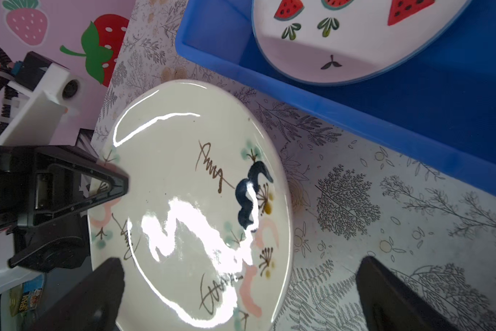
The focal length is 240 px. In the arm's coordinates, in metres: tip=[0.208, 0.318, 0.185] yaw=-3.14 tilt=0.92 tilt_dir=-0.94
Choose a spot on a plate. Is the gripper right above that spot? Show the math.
Plate: pixel (197, 230)
Where the gripper would land: (350, 226)
Offset right in the picture ≈ -0.094 m
Offset up in the picture ≈ 0.001 m
Picture right, in the arm's axes = (cos(yaw), sin(yaw)) = (cos(-3.14), sin(-3.14)) = (-1.000, -0.002)
Picture up, in the arm's axes = (-sin(yaw), cos(yaw)) = (0.002, -1.000)
Move = offset right × picture right + offset up × picture up = -0.094 × (-1.000, -0.002) + 0.001 × (0.002, -1.000) = (0.094, -0.001) m
Target = tip + move = (0.208, 0.318) + (0.094, -0.001) = (0.302, 0.317) m
Length of the move = √(0.094² + (-0.001)²) = 0.094 m
Lined up (within 0.02 m)? 0.094 ≥ 0.02, so no
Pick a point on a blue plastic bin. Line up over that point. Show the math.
Blue plastic bin: pixel (484, 107)
Where the gripper would land: (350, 226)
Offset right in the picture ≈ 0.103 m
Offset up in the picture ≈ 0.085 m
Picture right, in the arm's axes = (cos(yaw), sin(yaw)) = (cos(-3.14), sin(-3.14)) = (-1.000, -0.002)
Picture up, in the arm's axes = (-sin(yaw), cos(yaw)) = (0.002, -1.000)
Move = offset right × picture right + offset up × picture up = 0.103 × (-1.000, -0.002) + 0.085 × (0.002, -1.000) = (-0.103, -0.085) m
Target = tip + move = (0.208, 0.318) + (-0.103, -0.085) = (0.105, 0.233) m
Length of the move = √((-0.103)² + (-0.085)²) = 0.134 m
Already lined up (within 0.02 m)? 0.134 ≥ 0.02, so no
